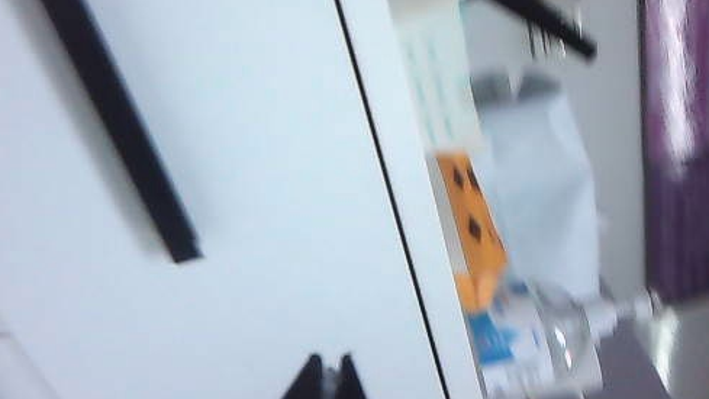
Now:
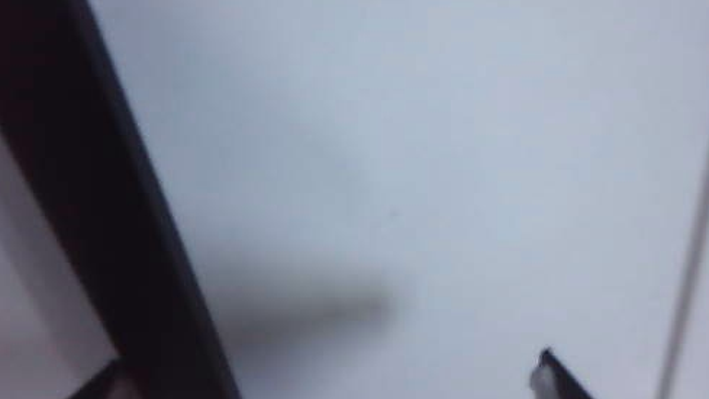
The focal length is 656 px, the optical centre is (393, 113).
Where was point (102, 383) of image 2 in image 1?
on the gripper
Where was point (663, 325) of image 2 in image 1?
[357, 100]
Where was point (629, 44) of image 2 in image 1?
out of view
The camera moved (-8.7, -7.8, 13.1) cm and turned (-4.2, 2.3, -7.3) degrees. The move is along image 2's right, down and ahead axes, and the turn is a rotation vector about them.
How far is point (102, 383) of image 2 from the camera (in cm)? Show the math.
Match in image 1: it moves with the camera, so can't triangulate
Depth by eye ≈ 8.7 cm
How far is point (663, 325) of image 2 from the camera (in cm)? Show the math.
Match in image 1: (357, 100)
Lens distortion: small
With the camera's turn undone = (357, 100) rotated by (4.2, -2.3, 7.3) degrees = (335, 46)
Disparity in x = 335 − 663 = -328 px
Pixels from centre = 335 − 393 = -58 px
Depth = (focal length × move right − pixels from centre × move ahead) ÷ disparity = (656 × (-8.7) − (-58) × 13.1) ÷ (-328) = (-5707.2 − (-759.8)) ÷ (-328) = -4947.4 ÷ (-328) = 15.1 cm
